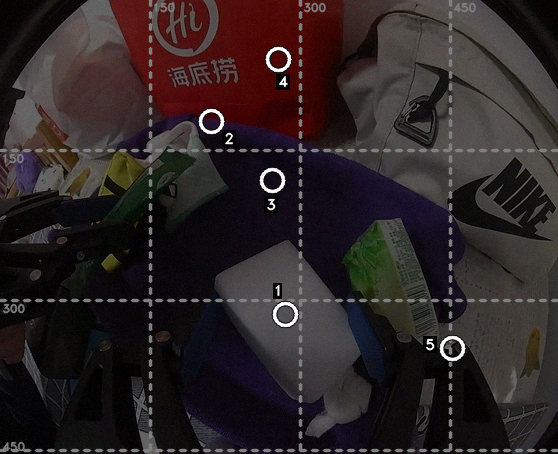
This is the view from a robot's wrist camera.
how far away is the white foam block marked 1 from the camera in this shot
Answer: 4.2 inches.
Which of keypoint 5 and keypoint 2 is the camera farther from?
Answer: Keypoint 2 is further away.
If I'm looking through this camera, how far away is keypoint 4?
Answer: About 4.9 inches.
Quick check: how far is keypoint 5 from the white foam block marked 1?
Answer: Roughly 3.3 inches.
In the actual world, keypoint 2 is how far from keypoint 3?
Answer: They're about 3.9 inches apart.
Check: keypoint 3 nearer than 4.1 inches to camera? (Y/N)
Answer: N
